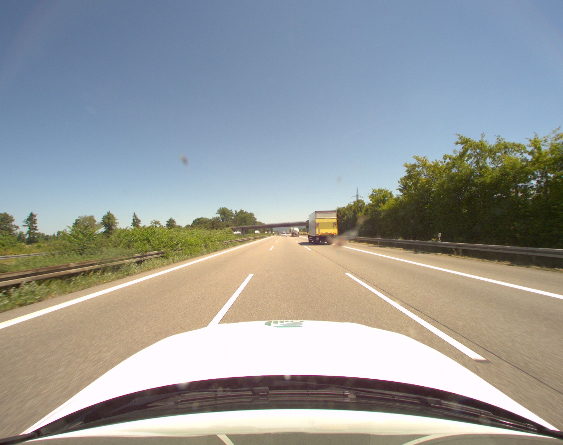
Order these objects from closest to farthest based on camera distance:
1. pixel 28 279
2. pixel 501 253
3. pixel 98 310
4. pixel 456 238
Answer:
pixel 98 310
pixel 28 279
pixel 501 253
pixel 456 238

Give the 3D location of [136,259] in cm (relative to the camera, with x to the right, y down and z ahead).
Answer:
(-612, 154, 1001)

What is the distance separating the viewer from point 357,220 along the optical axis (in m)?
41.0

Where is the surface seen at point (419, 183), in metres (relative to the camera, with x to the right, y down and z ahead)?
(12.16, -3.35, 21.13)

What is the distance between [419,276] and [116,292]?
8.94 m

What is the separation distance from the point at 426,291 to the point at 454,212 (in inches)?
611

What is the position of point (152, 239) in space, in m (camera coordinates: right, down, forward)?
(-7.11, 0.96, 13.10)

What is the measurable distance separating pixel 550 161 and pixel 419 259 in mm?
7361

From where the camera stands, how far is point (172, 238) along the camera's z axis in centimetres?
1368

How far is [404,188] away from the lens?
1028 inches

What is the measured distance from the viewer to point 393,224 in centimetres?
2761

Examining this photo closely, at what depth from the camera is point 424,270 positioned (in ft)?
29.0

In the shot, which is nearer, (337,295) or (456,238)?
(337,295)

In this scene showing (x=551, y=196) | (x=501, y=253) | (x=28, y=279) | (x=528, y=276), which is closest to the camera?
(x=28, y=279)

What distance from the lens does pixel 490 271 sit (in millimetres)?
8488

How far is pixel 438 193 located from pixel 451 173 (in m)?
2.25

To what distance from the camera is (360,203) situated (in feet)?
139

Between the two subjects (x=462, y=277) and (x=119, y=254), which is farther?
(x=119, y=254)

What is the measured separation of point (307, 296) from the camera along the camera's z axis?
5598 mm

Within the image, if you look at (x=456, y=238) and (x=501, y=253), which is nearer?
(x=501, y=253)

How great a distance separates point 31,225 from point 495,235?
10913 centimetres

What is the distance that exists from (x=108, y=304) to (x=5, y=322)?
149 cm

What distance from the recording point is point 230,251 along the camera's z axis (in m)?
20.2
